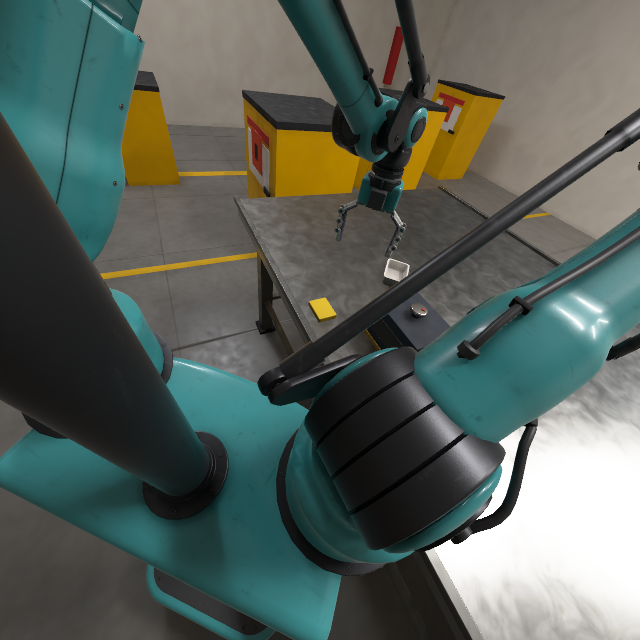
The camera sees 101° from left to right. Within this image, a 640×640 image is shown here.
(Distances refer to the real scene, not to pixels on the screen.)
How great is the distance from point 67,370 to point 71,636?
147.7 centimetres

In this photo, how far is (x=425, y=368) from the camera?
0.18 meters

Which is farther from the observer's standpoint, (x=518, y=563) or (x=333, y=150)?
(x=333, y=150)

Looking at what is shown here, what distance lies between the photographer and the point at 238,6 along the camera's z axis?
3.63 meters

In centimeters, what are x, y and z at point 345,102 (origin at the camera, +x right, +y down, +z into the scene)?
(3.2, -27.4, 33.0)

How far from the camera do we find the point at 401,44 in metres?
4.70

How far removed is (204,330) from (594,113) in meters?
5.58

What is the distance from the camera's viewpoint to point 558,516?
0.54 metres

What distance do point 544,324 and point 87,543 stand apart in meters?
1.59

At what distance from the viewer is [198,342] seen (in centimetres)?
166.9

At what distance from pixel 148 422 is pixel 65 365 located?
2.86 inches

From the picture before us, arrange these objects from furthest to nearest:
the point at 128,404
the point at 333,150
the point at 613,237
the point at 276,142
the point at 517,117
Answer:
the point at 517,117 > the point at 333,150 > the point at 276,142 > the point at 613,237 > the point at 128,404

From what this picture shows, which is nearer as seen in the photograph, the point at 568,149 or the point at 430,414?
the point at 430,414

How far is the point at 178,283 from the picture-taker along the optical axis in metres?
1.98

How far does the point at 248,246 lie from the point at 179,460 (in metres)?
2.40

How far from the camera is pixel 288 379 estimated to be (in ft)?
0.61

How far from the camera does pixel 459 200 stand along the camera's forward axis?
1602 millimetres

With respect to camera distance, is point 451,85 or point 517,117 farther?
point 517,117

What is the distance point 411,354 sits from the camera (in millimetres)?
192

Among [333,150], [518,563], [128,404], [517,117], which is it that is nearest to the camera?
[128,404]

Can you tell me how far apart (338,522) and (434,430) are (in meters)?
0.12

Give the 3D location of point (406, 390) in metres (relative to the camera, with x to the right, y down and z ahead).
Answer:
(0.055, 0.045, 0.167)

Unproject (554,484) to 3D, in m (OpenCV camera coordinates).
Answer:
(0.522, 0.366, 0.582)
